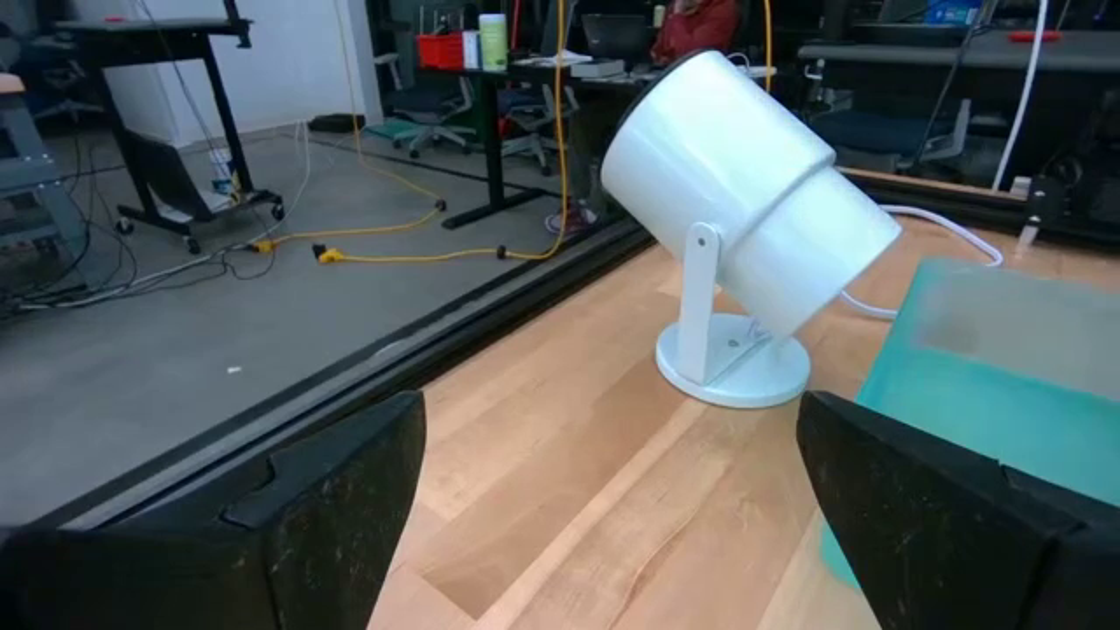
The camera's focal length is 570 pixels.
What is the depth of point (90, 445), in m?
1.32
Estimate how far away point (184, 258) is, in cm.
222.2
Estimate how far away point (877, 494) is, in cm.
8.3
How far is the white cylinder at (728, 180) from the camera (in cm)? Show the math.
Actual size ≈ 14.8 cm
Edges: (637, 102), (847, 282)
Size in pixels = √((847 − 637)² + (282 − 102)²) = 277 px
Distance = focal length × actual size ÷ size in pixels = 570 × 14.8 ÷ 277 = 30.5 cm
